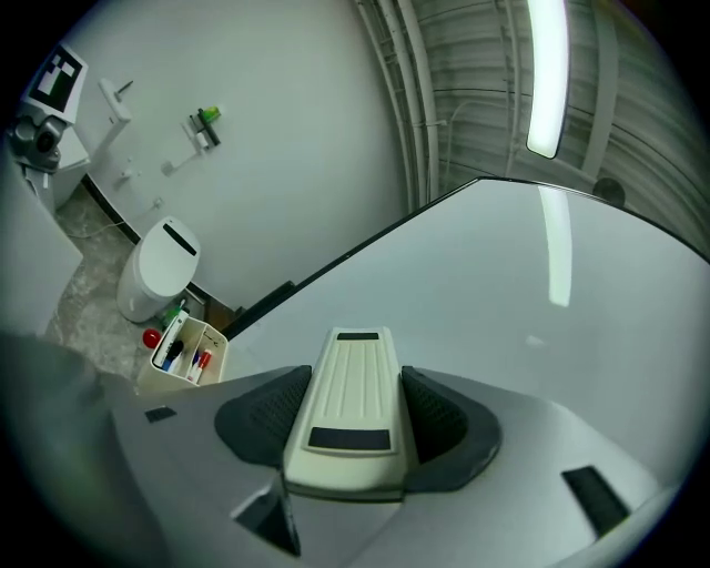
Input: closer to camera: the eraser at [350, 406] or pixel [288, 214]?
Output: the eraser at [350, 406]
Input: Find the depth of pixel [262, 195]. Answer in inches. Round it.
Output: 49 inches
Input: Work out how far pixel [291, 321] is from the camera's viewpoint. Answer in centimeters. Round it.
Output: 23 centimeters
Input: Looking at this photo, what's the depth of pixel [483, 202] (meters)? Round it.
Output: 0.27 meters
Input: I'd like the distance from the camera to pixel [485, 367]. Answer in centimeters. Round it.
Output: 10 centimeters
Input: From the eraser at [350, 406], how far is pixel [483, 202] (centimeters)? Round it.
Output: 39 centimeters
